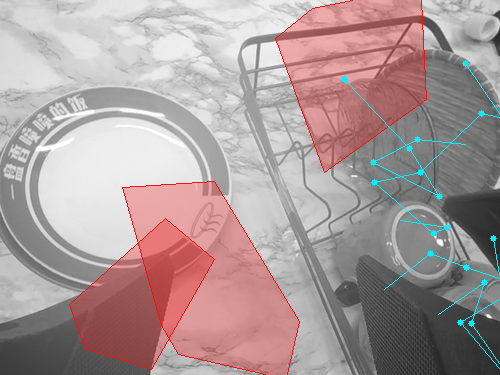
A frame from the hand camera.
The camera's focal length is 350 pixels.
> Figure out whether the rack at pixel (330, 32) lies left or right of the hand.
Right, judging by the image.
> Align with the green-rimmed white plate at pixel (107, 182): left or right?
My answer: left.
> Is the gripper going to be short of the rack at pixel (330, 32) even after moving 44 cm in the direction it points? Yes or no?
no
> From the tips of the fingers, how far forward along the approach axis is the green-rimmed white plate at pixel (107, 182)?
The green-rimmed white plate at pixel (107, 182): 16.0 cm.
